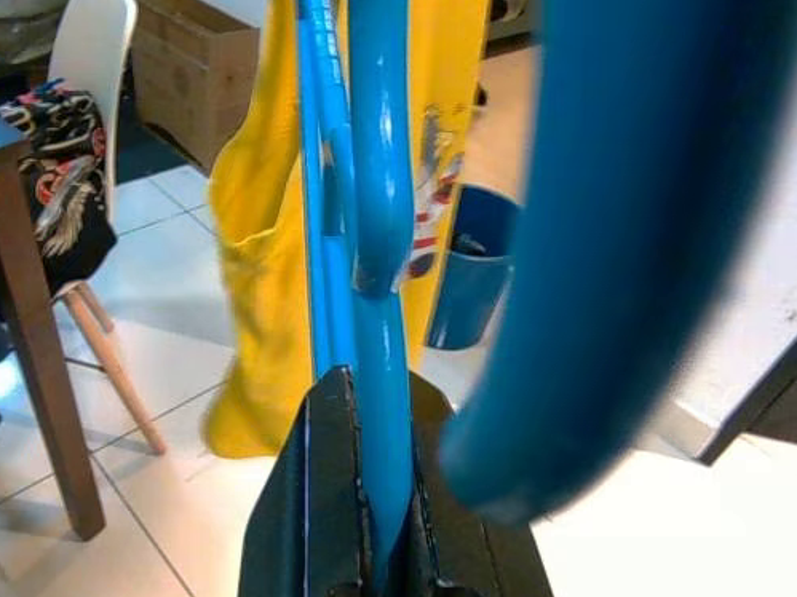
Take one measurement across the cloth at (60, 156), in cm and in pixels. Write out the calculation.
True size ≈ 26.1 cm
Endpoints: (38, 87), (96, 268)
Size in pixels = sqrt((96 - 38)^2 + (268 - 87)^2) = 190 px
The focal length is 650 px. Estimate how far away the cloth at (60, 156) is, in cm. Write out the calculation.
Depth = focal length * true size / size in pixels = 650 * 26.1 / 190 = 89.3 cm
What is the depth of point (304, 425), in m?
0.083
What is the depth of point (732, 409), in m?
1.106
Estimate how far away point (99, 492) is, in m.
1.083
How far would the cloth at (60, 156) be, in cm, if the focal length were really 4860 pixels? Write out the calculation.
Depth = focal length * true size / size in pixels = 4860 * 26.1 / 190 = 667.6 cm
